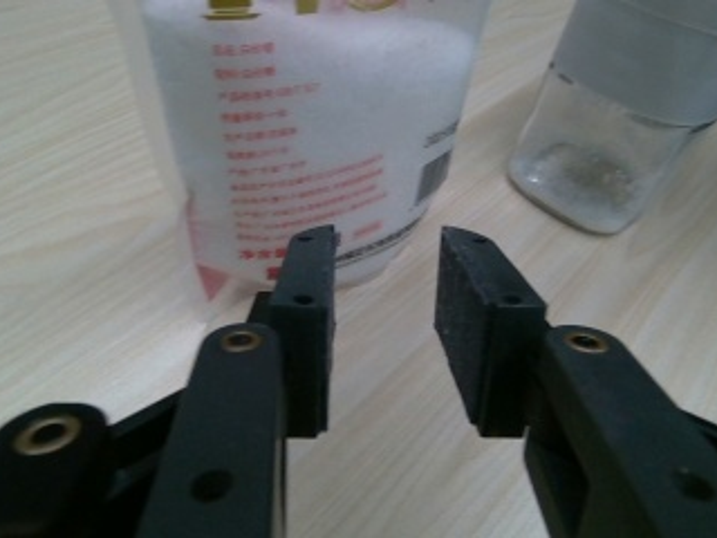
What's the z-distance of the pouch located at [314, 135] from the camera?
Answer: 14.0 cm
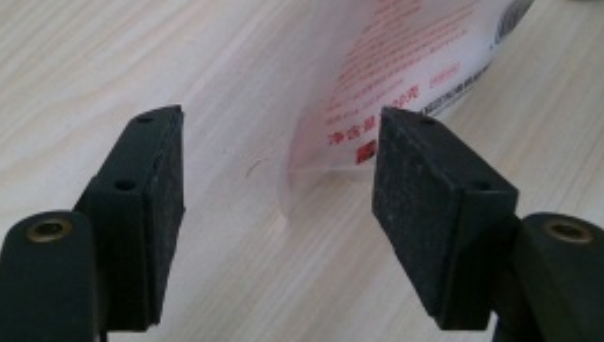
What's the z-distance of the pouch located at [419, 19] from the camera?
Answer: 14.1 cm
